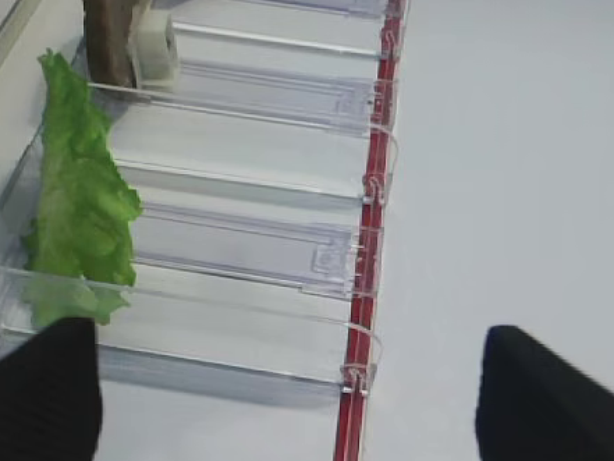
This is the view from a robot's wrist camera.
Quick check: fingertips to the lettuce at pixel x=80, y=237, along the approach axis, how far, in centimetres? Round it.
Something like 15 centimetres.
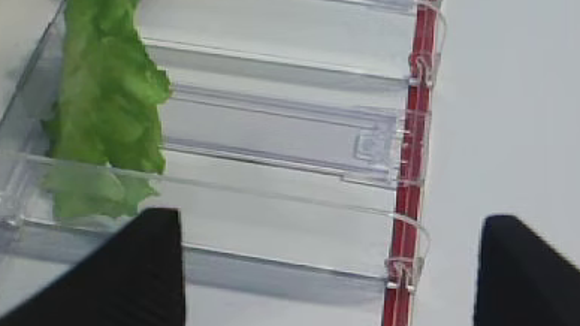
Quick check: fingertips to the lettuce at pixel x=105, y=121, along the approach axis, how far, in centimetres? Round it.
Something like 15 centimetres.
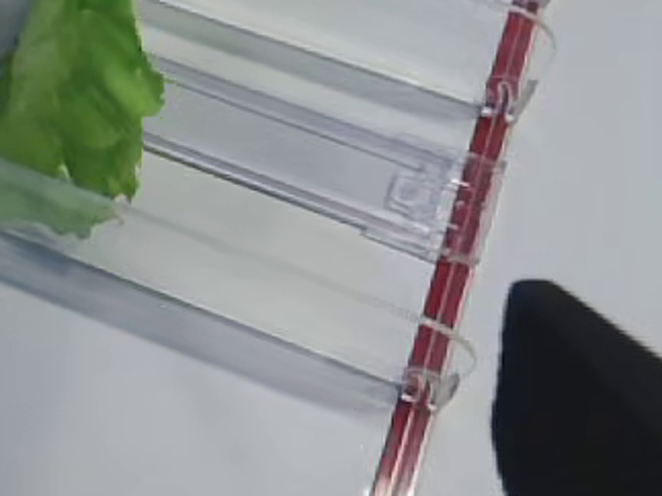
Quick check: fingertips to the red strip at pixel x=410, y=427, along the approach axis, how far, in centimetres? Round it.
Something like 14 centimetres.
